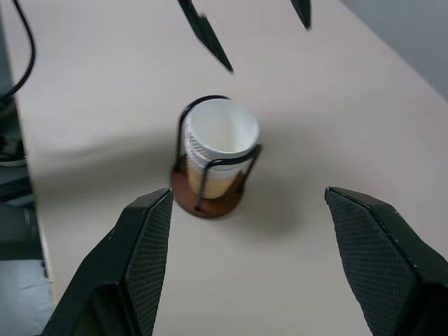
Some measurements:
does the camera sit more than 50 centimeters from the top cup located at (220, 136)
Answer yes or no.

no

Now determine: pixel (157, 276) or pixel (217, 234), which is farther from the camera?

pixel (217, 234)

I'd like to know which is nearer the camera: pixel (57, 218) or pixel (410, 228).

pixel (410, 228)

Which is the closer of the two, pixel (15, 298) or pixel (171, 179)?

pixel (171, 179)

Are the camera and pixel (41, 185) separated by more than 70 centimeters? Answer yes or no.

no

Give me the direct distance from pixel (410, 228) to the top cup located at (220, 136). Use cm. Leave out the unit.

23.1

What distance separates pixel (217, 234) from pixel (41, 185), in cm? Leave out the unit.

24.1

